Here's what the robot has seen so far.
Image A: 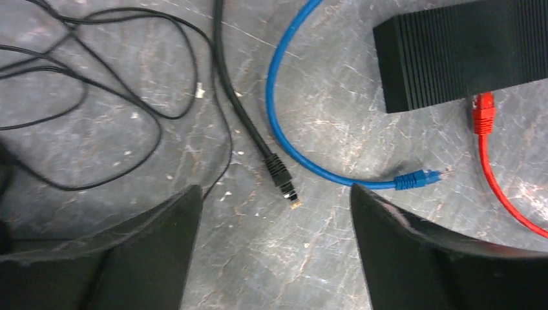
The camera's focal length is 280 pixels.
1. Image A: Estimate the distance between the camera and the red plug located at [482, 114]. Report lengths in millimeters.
About 217mm.
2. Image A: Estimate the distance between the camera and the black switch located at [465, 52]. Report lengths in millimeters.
It's about 197mm away.
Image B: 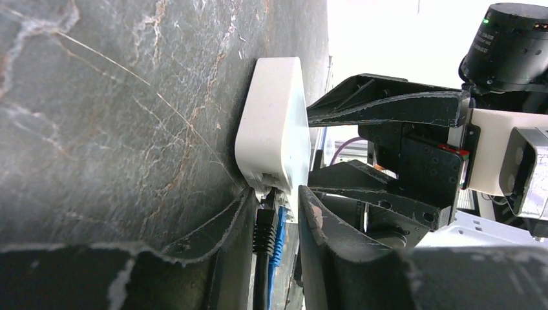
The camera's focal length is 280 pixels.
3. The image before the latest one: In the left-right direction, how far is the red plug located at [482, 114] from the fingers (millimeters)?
It's 163mm right.
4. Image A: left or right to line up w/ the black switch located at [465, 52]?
The answer is right.
